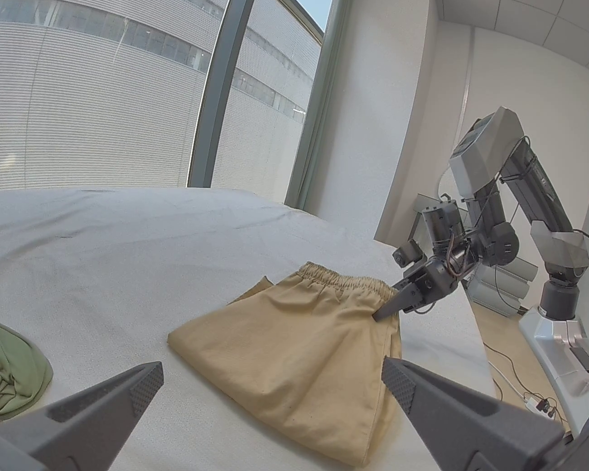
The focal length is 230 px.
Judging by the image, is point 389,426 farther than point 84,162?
No

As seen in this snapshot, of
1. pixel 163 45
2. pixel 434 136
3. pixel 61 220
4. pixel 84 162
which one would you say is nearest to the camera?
pixel 61 220

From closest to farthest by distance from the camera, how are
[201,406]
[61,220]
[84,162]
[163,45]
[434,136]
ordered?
1. [201,406]
2. [61,220]
3. [84,162]
4. [163,45]
5. [434,136]

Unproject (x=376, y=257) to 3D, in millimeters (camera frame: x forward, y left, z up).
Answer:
(875, -312, -80)

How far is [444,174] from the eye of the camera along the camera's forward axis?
7.448 ft

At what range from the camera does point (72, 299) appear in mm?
234

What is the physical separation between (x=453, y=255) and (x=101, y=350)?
18.77 inches

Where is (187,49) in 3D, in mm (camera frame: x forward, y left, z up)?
(1079, 594, 1112)

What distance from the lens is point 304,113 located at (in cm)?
210.5

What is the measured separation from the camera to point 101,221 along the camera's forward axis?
497 millimetres

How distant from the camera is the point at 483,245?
1.048 ft

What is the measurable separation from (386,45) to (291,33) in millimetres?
852

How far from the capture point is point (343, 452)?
0.152 metres

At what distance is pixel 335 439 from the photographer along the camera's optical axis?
0.160 metres

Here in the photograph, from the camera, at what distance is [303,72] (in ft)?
6.342

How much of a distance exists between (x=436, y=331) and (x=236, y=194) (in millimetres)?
1269

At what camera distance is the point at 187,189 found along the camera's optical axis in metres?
1.194

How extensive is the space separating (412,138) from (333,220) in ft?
3.706

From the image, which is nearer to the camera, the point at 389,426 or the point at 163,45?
the point at 389,426

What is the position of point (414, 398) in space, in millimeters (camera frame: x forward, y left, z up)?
(69, -44, -57)

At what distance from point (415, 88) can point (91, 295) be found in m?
2.387

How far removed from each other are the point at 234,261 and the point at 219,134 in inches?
45.17
